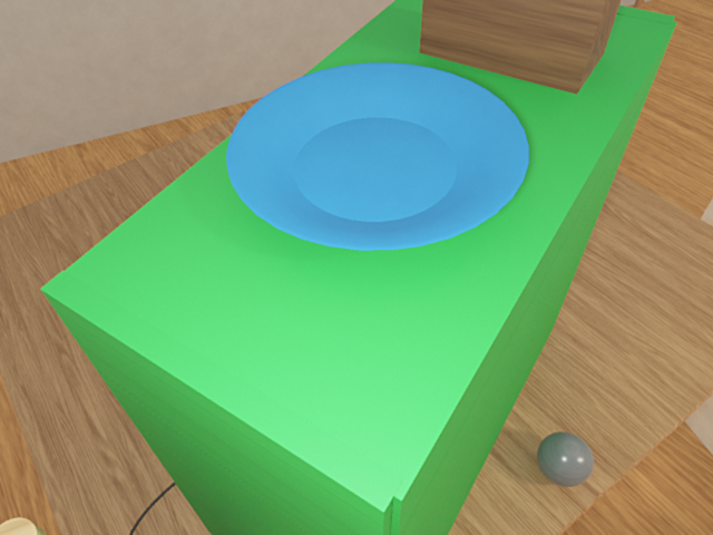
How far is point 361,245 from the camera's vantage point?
284 mm

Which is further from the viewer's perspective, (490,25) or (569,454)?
(569,454)

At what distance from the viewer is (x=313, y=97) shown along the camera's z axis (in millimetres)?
383

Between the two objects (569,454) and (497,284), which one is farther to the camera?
(569,454)

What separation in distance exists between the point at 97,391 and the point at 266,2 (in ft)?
7.306

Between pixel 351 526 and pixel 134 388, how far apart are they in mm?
153

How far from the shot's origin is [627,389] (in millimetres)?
718

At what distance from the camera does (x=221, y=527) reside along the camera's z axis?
1.739ft

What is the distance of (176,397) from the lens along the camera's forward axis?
287 mm

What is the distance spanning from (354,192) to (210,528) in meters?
0.428

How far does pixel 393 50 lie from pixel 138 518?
0.545 metres

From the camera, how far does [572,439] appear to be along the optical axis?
2.032 feet

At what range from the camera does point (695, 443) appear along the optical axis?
164.7cm

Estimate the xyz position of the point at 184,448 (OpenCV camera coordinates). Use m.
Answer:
(-0.112, 0.117, 0.369)

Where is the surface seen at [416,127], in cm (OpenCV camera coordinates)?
(3.8, -9.0, 37.5)

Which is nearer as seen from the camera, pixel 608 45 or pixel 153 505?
pixel 608 45

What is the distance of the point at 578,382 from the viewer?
28.53 inches
